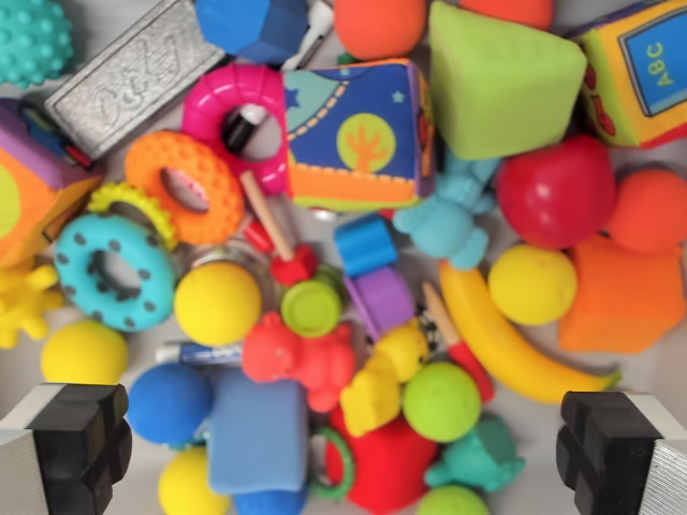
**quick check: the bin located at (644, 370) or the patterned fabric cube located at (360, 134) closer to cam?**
the patterned fabric cube

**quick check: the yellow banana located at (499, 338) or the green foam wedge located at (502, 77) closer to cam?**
the green foam wedge

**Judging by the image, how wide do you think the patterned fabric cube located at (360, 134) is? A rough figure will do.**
approx. 4 inches

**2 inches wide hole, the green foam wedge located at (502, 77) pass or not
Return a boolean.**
false

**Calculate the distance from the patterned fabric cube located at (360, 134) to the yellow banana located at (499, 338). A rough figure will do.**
approx. 8 inches

